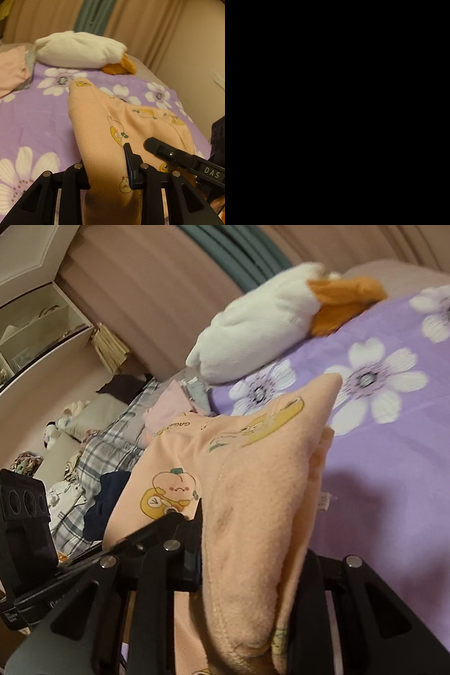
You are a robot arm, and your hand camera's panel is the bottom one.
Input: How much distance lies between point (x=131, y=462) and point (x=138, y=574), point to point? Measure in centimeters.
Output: Around 99.9 centimeters
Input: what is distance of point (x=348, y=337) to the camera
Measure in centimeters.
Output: Around 36.3 centimeters
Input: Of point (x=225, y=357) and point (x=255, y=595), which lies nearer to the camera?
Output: Point (x=255, y=595)
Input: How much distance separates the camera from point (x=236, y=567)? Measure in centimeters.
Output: Around 6.0 centimeters
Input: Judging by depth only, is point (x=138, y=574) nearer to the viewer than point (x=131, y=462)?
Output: Yes
